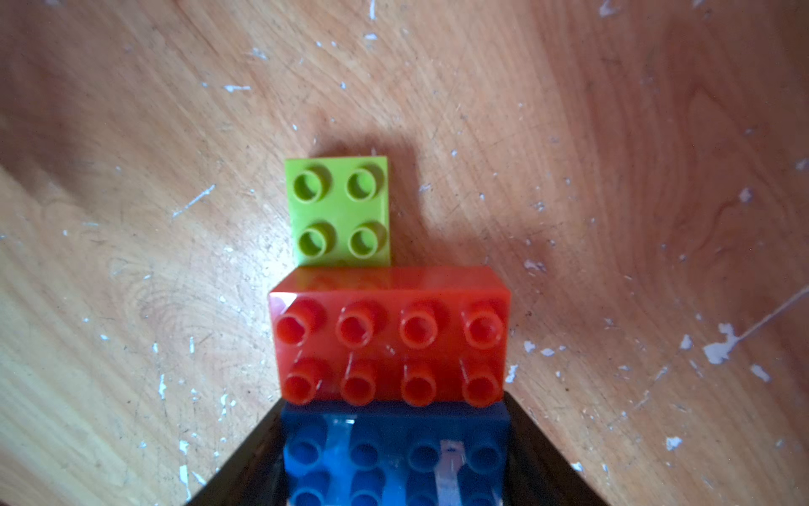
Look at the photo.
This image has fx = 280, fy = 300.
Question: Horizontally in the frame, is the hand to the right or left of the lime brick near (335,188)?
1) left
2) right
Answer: 2) right

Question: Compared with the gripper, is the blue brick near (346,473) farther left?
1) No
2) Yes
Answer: 2) Yes

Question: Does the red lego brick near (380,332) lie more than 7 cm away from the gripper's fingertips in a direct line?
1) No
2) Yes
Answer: 1) No

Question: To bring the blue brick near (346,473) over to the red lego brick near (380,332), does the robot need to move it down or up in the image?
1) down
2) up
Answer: 2) up

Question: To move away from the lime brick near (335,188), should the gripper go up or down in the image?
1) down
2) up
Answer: 1) down

